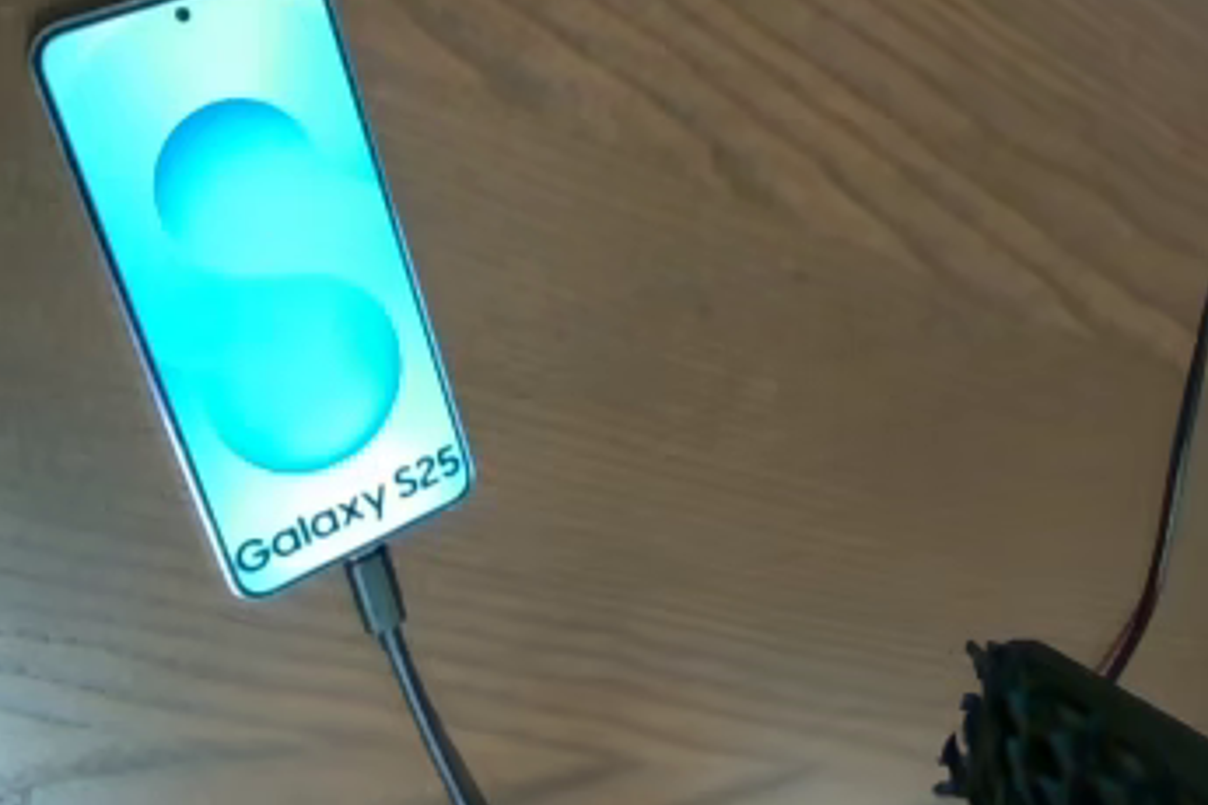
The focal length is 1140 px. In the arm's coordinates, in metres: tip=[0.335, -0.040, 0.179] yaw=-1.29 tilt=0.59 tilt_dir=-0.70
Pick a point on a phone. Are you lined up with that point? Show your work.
Phone: pixel (197, 85)
Spot straight below the gripper: (46, 344)
Error right in the image ≈ 0.033 m
Error up in the image ≈ 0.058 m
Image right, in the arm's axes = (cos(yaw), sin(yaw)) = (cos(-1.29), sin(-1.29)) = (0.277, -0.961)
Image up, in the arm's axes = (-sin(yaw), cos(yaw)) = (0.961, 0.277)
Move = error right × image right + error up × image up = 0.033 × (0.277, -0.961) + 0.058 × (0.961, 0.277) = (0.065, -0.016) m
New position = tip + move = (0.335, -0.040) + (0.065, -0.016) = (0.400, -0.056) m
Distance to move = √(0.065² + (-0.016)²) = 0.067 m
Lined up (within 0.02 m)? 0.067 ≥ 0.02, so no
